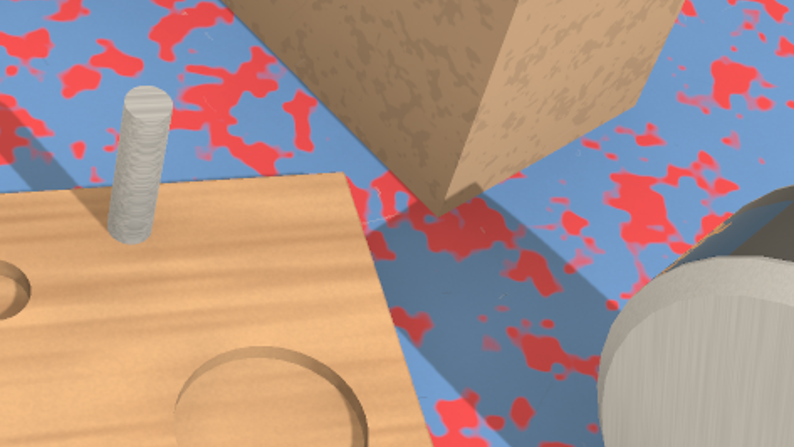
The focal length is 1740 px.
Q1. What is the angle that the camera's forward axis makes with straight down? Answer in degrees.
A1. Roughly 42 degrees.

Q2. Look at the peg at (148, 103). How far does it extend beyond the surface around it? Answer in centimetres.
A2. Roughly 3.3 cm.

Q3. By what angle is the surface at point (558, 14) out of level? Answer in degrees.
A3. Roughly 90 degrees.

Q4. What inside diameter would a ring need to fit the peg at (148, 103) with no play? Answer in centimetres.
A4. Roughly 0.8 cm.

